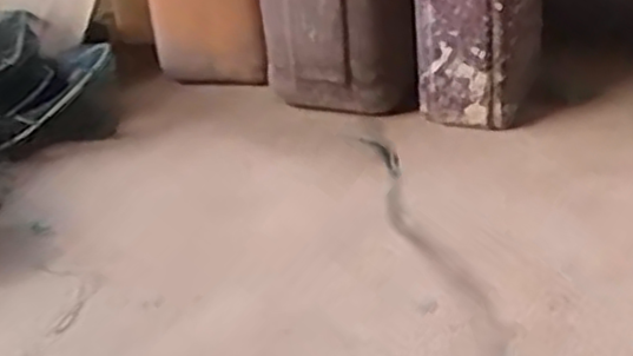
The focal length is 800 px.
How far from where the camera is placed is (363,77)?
119.6 cm

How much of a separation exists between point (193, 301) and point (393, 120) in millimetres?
457

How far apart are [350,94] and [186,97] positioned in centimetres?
30.7

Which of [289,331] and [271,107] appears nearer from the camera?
[289,331]

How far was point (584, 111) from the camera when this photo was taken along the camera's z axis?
46.60 inches

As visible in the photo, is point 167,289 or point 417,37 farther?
point 417,37

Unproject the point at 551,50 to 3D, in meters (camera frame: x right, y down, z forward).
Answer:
(0.421, -0.230, 1.389)

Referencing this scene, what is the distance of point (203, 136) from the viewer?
49.34 inches

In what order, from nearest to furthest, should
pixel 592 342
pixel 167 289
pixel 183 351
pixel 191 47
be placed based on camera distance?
pixel 592 342, pixel 183 351, pixel 167 289, pixel 191 47

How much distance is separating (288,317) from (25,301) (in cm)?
26.9

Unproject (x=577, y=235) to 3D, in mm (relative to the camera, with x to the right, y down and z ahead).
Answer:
(302, 68, 905)

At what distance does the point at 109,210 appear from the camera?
1.075m

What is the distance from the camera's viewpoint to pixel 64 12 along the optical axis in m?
1.384

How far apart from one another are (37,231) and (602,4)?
0.986 meters

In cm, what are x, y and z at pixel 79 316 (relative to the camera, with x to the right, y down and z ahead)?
(-23.2, 13.8, 90.1)

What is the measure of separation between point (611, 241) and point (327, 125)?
49.5cm

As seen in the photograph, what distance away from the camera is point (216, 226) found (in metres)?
1.037

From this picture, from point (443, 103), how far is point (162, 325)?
1.694 ft

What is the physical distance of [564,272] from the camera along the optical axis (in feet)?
2.775

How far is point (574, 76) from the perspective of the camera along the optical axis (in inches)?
55.10

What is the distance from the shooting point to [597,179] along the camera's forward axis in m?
1.002

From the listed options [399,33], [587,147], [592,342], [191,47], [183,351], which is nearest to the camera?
[592,342]

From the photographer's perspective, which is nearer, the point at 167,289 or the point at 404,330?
the point at 404,330
